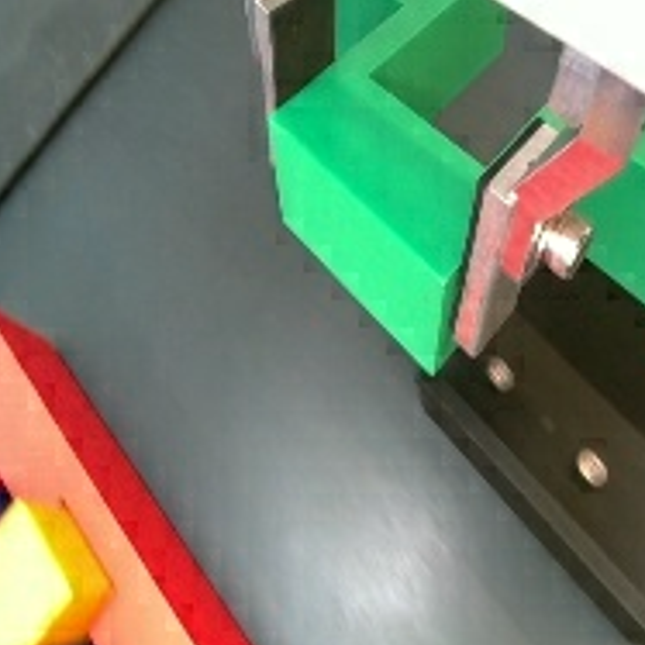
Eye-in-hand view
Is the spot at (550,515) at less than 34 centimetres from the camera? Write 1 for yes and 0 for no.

1

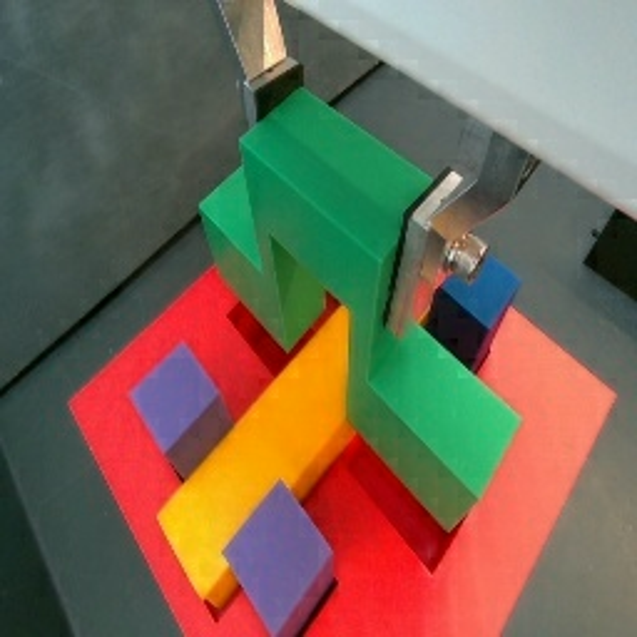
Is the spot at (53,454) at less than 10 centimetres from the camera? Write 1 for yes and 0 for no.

0

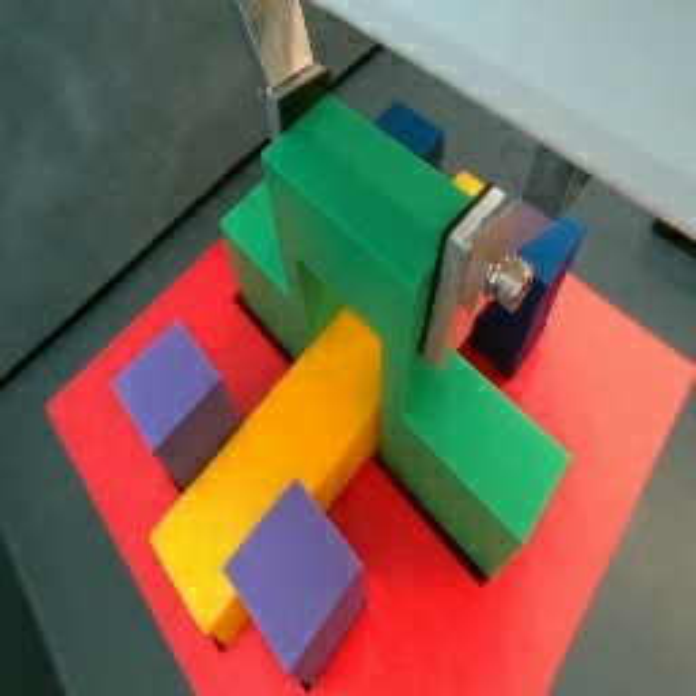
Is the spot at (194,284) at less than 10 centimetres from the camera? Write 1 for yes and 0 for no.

0

